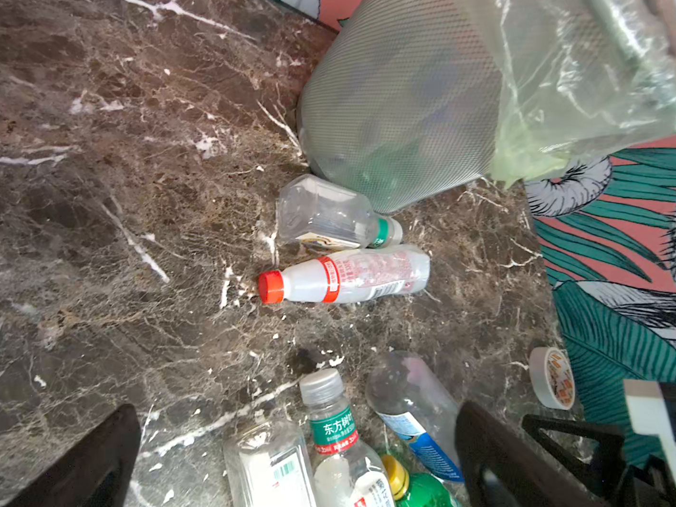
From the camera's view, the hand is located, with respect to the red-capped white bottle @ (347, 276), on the left.
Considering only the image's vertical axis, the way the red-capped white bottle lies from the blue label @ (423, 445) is up.
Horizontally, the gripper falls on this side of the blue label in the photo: left
